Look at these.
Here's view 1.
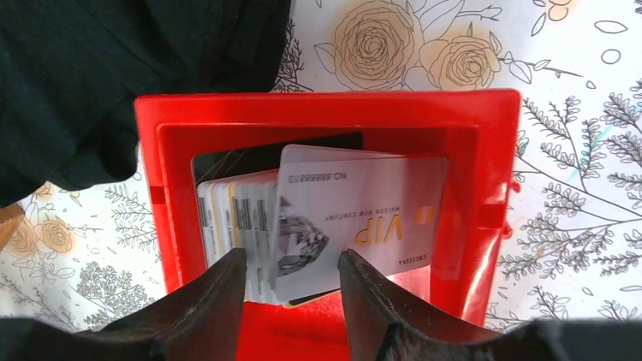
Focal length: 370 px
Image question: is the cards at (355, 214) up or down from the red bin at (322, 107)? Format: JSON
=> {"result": "down"}
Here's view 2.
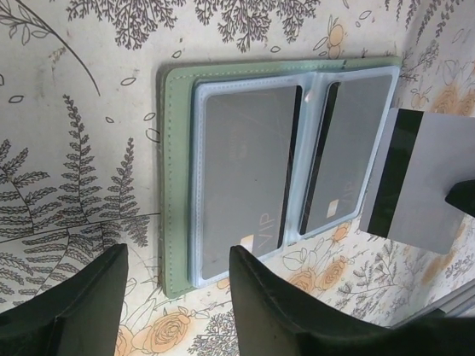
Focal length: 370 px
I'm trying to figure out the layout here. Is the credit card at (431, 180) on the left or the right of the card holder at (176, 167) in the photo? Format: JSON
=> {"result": "right"}
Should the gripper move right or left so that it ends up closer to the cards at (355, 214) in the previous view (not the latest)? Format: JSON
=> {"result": "right"}
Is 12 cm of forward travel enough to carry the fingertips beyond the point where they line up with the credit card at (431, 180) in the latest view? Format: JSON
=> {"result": true}
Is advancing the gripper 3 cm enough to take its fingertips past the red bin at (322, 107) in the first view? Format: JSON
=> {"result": true}
